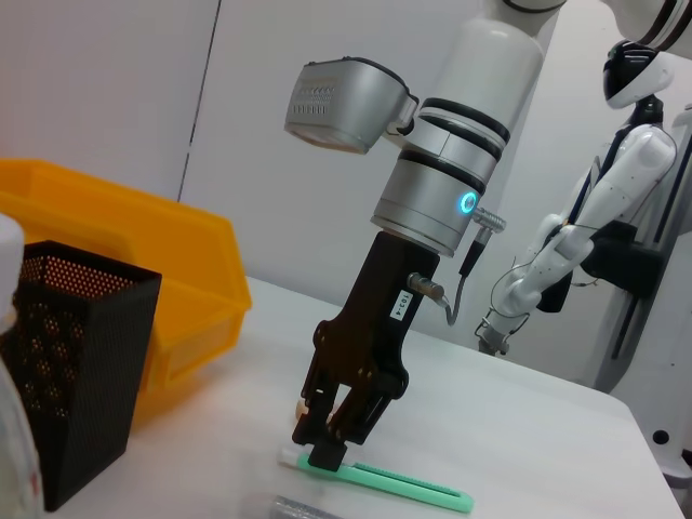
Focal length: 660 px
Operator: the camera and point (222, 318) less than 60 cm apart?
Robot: yes
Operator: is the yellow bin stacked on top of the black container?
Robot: no, the yellow bin is behind the black container.
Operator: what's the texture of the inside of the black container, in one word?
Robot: perforated
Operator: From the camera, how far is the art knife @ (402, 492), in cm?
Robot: about 41.5 cm
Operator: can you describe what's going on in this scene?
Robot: a robot arm with a black gripper is reaching down to a green cutter-like tool on a white table. a yellow bin and a black mesh container sit on the left, and another white robot stands in the background on the right. the walls behind are plain and pale.
